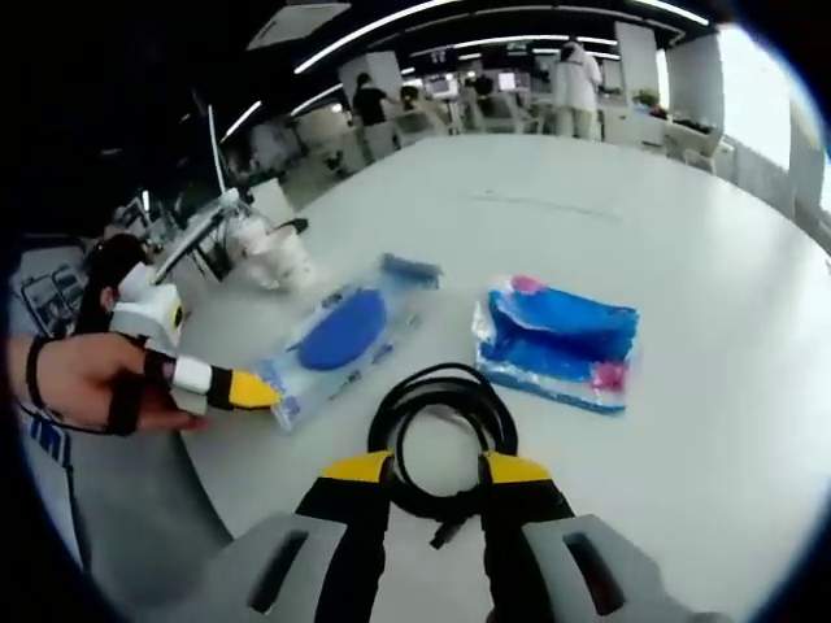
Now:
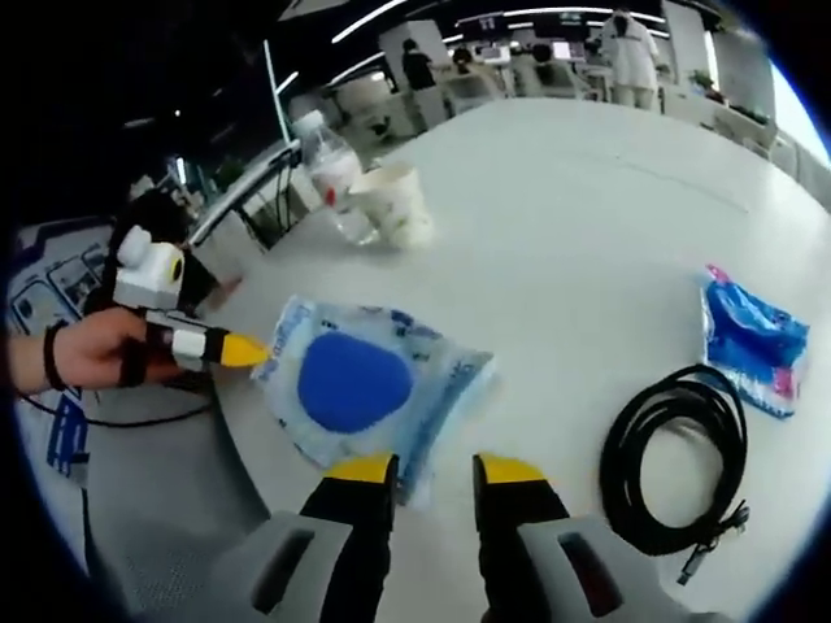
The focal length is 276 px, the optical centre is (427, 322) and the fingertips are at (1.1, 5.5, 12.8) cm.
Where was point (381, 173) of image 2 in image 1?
[278, 235]
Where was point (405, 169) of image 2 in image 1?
[289, 232]
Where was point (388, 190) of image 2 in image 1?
[276, 250]
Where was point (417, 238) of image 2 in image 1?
[302, 283]
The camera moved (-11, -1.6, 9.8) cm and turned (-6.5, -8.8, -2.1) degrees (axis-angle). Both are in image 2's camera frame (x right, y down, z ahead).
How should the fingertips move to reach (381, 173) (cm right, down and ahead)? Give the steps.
Match in image 1: (278, 235)
Lens distortion: too large to triangulate
Depth: about 26.3 cm
Right of the camera: about -5.0 cm
Down from the camera: about -16.2 cm
From the fingertips = (right, down, depth) - fingertips = (-5.0, -16.2, 26.3) - (1.1, 5.5, 12.8) = (-6.1, -21.7, 13.5) cm
Is that point where the fingertips would close? no
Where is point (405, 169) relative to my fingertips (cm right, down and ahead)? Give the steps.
Match in image 1: (289, 232)
Lens distortion: too large to triangulate
Depth: about 24.4 cm
Right of the camera: about -2.2 cm
Down from the camera: about -15.3 cm
From the fingertips = (right, down, depth) - fingertips = (-2.2, -15.3, 24.4) - (1.1, 5.5, 12.8) = (-3.3, -20.8, 11.6) cm
Is that point where the fingertips would close? no
